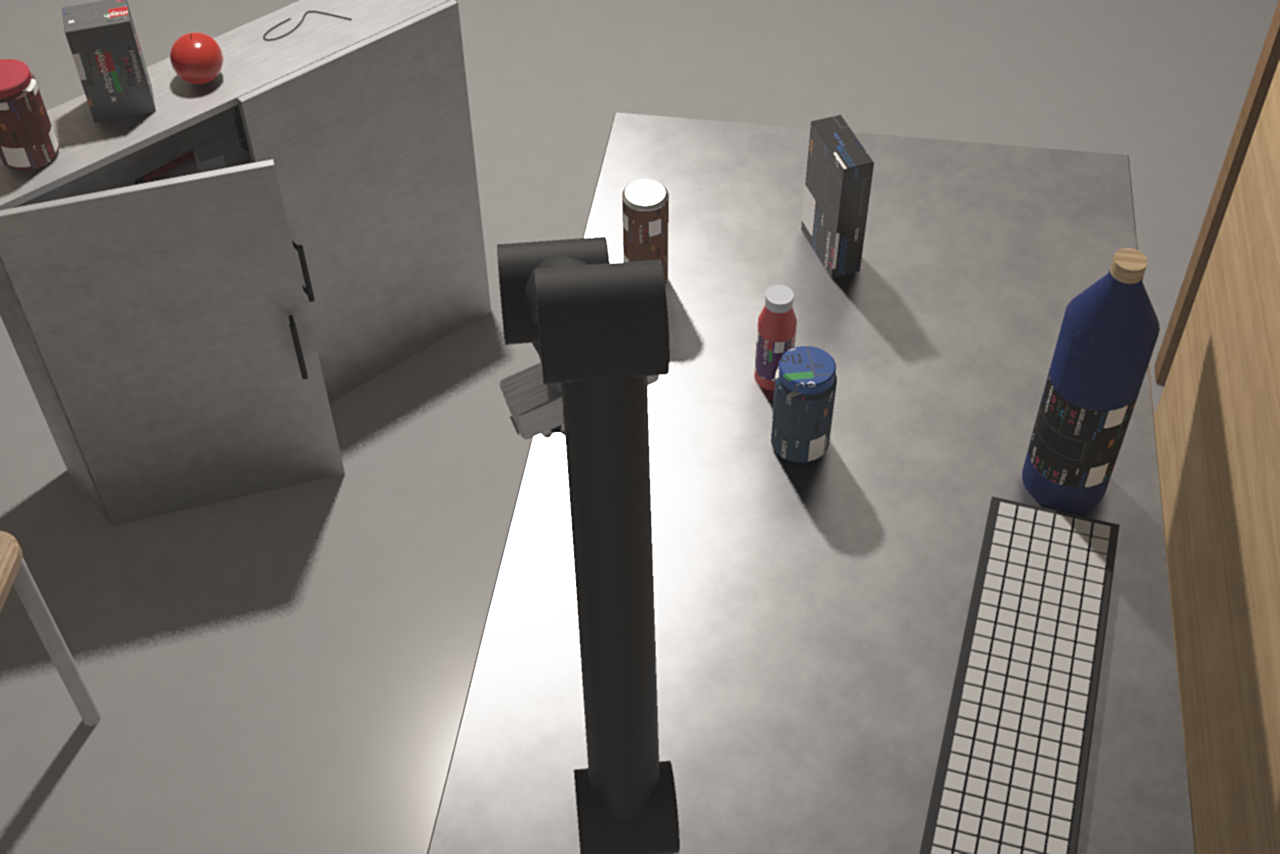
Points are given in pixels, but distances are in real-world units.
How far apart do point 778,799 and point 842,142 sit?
75.5cm

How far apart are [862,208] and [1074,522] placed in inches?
17.31

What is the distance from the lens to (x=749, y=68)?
12.210ft

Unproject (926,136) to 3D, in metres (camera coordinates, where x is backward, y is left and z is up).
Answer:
(-3.545, -0.646, 0.655)

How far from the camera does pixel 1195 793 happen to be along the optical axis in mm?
1929

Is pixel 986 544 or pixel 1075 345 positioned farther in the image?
pixel 986 544

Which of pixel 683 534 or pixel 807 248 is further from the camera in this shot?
pixel 807 248

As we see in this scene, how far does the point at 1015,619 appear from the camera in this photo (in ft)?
4.989

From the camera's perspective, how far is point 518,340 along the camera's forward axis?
43.31 inches

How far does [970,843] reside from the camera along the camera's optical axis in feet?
4.468

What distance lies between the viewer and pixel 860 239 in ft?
6.005

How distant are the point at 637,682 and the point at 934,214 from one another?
100.1cm

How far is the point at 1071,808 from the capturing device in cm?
138.3

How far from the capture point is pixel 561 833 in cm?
139.0

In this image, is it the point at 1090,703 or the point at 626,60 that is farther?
the point at 626,60

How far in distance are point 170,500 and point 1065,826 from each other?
189.3 cm

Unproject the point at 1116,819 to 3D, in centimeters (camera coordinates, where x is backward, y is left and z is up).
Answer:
(-139.5, -42.2, -34.8)
